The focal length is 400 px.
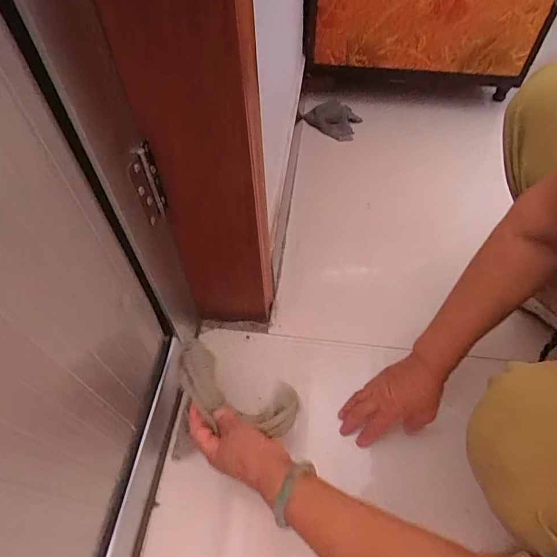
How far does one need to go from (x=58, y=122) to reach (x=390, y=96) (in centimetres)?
98.4

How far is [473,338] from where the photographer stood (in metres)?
0.475

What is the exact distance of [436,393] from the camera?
506 millimetres

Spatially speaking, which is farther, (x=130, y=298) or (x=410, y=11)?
(x=410, y=11)

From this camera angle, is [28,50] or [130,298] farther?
[130,298]

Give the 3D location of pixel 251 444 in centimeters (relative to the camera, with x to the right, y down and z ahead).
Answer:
(-3.0, 18.2, 43.3)

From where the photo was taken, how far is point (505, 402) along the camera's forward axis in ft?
0.943

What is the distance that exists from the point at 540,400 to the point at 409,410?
0.254m

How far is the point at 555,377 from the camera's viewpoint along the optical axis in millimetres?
286

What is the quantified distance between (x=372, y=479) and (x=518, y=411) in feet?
1.103

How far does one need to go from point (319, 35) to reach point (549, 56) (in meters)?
0.540

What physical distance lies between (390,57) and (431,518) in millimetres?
970

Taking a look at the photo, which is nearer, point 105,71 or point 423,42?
point 105,71

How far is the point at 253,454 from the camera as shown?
0.423m

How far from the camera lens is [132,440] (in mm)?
499

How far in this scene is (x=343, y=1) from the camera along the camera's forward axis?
35.13 inches

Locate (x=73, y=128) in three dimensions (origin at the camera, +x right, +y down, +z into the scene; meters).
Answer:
(-0.159, -0.116, 0.310)

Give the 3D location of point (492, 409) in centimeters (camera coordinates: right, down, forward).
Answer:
(15.7, 9.6, 28.9)

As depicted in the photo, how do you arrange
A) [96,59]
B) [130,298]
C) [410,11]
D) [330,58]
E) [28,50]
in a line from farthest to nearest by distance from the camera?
[330,58], [410,11], [130,298], [96,59], [28,50]

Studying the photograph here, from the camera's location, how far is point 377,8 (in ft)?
2.910

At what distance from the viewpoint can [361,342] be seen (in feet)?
2.191

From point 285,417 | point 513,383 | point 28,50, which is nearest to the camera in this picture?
point 28,50

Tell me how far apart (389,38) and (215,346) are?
2.671 feet
